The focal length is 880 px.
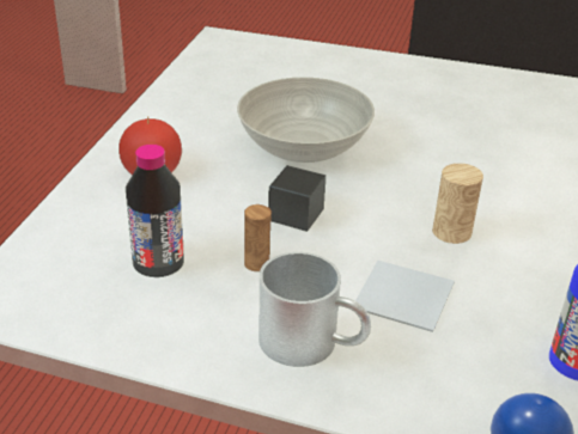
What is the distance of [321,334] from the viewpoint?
0.859 meters

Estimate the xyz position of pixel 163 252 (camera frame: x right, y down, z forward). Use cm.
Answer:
(-13.9, 4.0, 96.4)

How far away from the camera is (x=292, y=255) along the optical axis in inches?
35.02

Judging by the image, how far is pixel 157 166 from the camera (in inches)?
36.10

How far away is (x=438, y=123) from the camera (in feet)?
4.217

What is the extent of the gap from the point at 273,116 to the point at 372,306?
403 mm

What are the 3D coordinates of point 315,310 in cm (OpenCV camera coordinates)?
(2.5, 8.9, 83.5)

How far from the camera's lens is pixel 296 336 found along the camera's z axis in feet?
2.794

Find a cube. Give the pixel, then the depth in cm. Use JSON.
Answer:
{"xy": [297, 197], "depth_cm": 103.9}

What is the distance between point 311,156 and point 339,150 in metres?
0.037

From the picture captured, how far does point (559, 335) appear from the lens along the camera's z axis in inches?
34.31

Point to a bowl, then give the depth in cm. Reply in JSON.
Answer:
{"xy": [305, 117], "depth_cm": 126.5}

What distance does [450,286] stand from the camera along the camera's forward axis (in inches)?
38.66

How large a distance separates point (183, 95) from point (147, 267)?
43.9cm

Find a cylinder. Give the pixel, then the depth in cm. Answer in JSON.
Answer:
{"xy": [256, 237], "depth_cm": 96.6}

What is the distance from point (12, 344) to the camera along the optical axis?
2.905 feet

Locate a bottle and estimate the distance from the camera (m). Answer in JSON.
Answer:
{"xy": [154, 215], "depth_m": 0.932}
